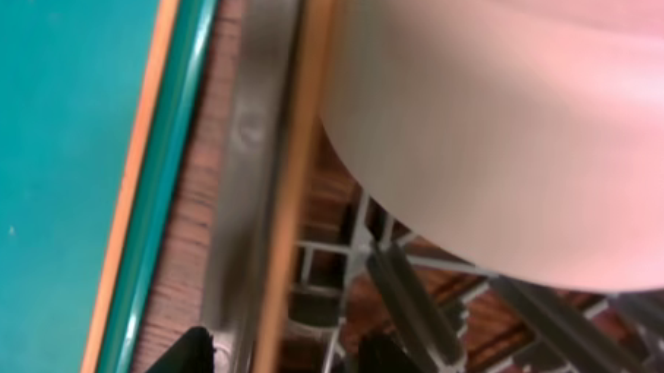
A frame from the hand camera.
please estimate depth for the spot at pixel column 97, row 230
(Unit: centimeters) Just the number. 19.3
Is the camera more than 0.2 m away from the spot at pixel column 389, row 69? no
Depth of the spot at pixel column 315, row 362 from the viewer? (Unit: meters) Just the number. 0.208
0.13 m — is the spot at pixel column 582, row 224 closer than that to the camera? yes
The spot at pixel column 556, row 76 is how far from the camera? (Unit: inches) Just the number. 3.3
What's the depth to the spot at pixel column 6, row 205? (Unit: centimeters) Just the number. 18.6
